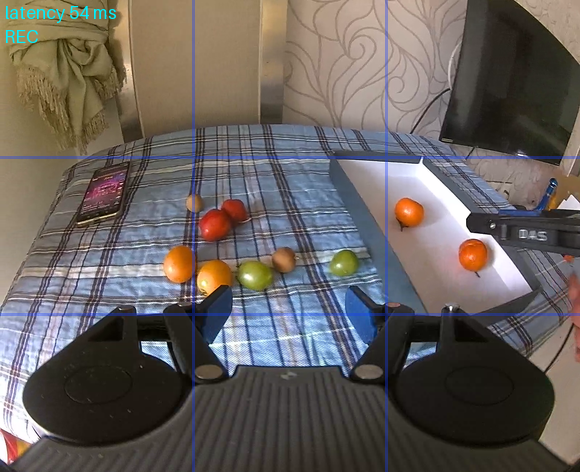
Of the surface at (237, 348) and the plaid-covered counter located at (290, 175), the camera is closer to the surface at (237, 348).
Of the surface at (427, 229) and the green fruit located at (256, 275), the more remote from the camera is the surface at (427, 229).
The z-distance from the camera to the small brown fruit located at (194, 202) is 32.1 cm.
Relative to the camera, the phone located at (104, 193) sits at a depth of 34.2 cm.
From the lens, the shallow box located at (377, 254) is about 26.0 cm away.
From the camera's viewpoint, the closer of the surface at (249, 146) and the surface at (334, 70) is the surface at (249, 146).
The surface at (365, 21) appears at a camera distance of 49.5 cm.
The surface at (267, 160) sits 44.3 cm from the camera.
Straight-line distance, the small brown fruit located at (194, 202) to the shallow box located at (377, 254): 22.2 cm.
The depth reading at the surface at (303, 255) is 28.4 cm.
